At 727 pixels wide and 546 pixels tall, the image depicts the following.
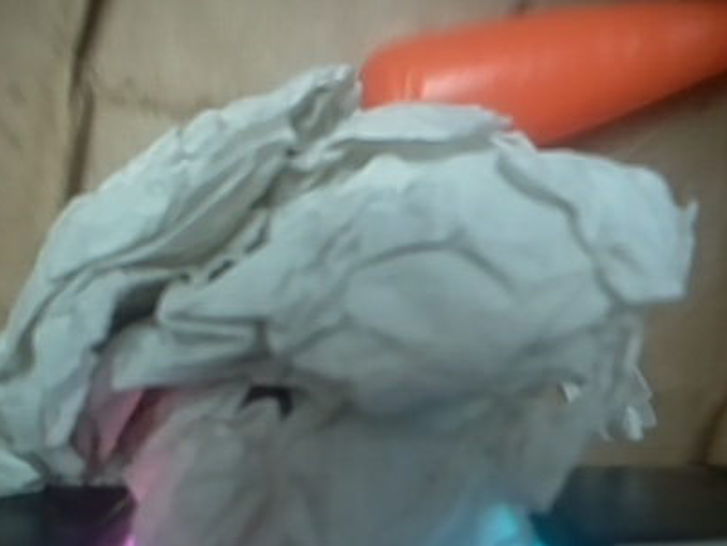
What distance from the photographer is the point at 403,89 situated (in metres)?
0.11

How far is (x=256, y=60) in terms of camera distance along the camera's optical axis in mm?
133

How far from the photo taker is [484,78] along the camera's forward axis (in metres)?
0.11

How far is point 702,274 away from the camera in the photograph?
0.476ft

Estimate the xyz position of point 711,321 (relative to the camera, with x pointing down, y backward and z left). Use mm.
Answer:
(11, -145, -82)

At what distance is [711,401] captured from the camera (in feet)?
0.48

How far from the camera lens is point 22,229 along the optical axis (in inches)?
4.84

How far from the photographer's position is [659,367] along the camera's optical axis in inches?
5.67

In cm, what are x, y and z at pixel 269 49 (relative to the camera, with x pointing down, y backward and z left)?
(-5.0, -13.3, 2.1)

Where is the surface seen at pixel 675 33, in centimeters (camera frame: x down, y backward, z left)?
(-4.5, -11.7, -5.9)

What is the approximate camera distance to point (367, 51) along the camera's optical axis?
136 mm

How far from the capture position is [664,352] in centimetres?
14.4
